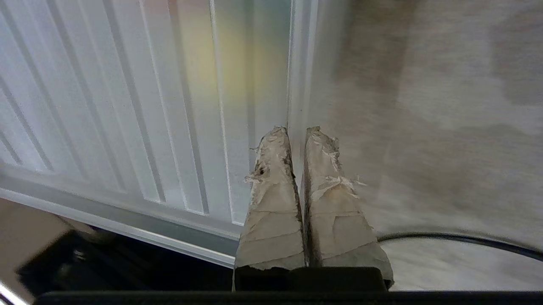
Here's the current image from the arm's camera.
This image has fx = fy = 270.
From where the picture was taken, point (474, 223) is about 21.6 centimetres away.
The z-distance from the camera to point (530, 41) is 12.8 centimetres.
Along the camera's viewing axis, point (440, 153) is 19.1 centimetres out.
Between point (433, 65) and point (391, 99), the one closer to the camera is point (433, 65).
